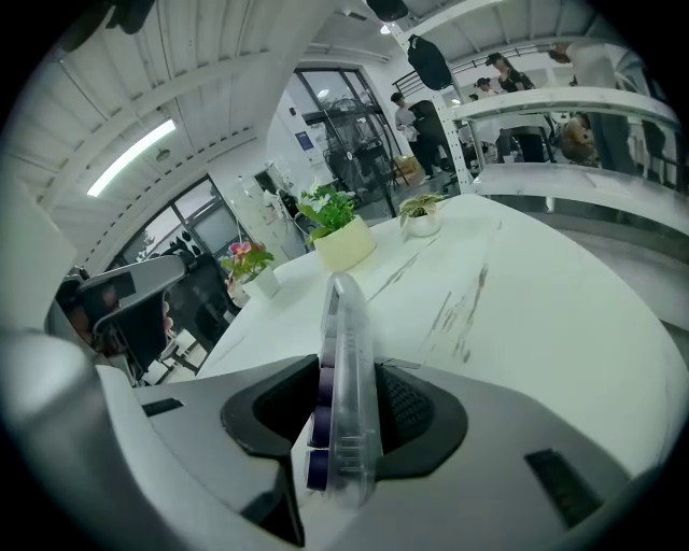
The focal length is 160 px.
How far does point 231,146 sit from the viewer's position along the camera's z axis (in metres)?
2.199

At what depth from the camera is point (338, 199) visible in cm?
27.4

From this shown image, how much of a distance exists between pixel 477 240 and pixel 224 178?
3.747 m

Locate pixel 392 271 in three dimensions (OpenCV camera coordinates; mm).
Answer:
(71, -10, 239)

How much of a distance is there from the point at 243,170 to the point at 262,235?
1.396 meters

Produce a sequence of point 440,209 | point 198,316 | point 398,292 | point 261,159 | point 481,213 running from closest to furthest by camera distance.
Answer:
point 398,292 < point 481,213 < point 440,209 < point 198,316 < point 261,159

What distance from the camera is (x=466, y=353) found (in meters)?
0.106

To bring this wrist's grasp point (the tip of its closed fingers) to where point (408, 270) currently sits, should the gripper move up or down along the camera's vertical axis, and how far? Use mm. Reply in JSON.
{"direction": "up", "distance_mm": 64}

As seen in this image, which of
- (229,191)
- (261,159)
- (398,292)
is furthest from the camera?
(261,159)

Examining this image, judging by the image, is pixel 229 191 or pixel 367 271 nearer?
pixel 367 271

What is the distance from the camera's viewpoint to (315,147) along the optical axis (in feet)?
10.336

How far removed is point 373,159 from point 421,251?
3.707 ft

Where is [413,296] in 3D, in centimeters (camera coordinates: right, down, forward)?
(8.1, 2.2, 18.3)

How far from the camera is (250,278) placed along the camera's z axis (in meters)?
0.350

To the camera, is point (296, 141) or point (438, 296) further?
point (296, 141)

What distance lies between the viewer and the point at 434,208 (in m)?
0.233

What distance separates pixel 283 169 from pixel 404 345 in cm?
357.1

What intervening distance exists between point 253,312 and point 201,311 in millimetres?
748

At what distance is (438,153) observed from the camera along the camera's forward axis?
4.624 feet

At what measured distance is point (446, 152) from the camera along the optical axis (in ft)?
4.311

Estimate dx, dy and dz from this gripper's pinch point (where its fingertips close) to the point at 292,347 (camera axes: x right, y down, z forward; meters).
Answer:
(-0.066, 0.041, 0.101)

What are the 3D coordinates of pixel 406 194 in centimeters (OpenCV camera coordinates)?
(106.3, -146.5, 255.2)

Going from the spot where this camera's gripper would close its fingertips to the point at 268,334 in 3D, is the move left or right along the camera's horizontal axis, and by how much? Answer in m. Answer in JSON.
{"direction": "left", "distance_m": 0.125}

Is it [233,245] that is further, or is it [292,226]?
[292,226]

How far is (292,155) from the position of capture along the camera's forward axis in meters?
2.912

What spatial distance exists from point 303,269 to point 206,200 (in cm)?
364.1

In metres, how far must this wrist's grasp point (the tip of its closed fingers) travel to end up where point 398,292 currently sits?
0.125
